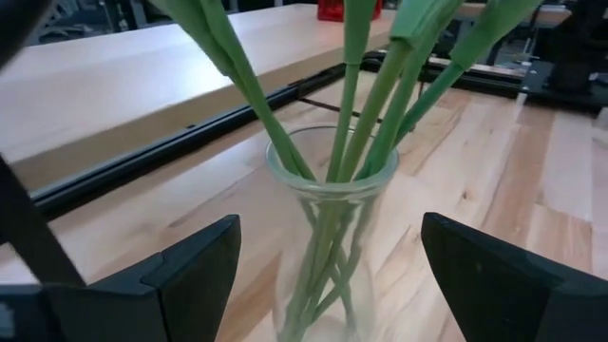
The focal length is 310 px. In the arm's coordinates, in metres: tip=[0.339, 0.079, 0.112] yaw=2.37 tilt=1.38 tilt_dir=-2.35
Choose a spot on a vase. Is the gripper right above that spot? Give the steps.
Vase: pixel (327, 237)
Where the gripper would land: (334, 227)
Error right in the picture: about -0.002 m
Error up in the picture: about 0.002 m
Picture right, in the arm's axes = (cos(yaw), sin(yaw)) = (cos(2.37), sin(2.37)) = (-0.717, 0.697)
Picture up, in the arm's axes = (-sin(yaw), cos(yaw)) = (-0.697, -0.717)
Move = error right * picture right + error up * picture up = -0.002 * (-0.717, 0.697) + 0.002 * (-0.697, -0.717) = (0.000, -0.003) m
Goal = tip + move = (0.339, 0.079) + (0.000, -0.003) = (0.339, 0.076) m
Distance to move = sqrt(0.000^2 + (-0.003)^2) = 0.003 m
Lined up (within 0.02 m)? 0.003 < 0.02, so yes
